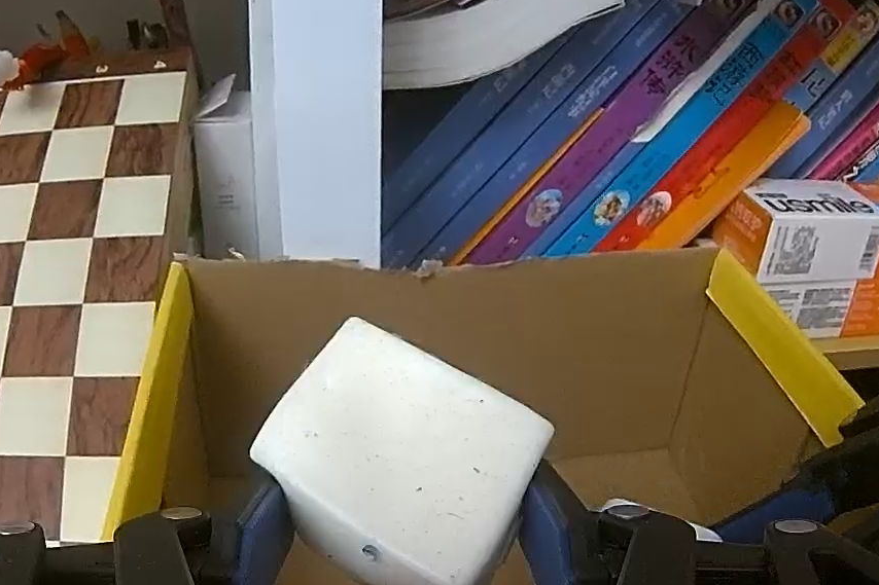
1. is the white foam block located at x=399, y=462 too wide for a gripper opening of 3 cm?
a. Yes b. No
a
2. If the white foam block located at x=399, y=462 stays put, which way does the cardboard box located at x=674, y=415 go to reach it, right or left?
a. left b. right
a
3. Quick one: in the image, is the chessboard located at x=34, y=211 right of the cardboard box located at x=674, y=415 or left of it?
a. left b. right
a
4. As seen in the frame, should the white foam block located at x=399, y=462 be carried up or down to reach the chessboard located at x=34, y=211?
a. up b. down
a
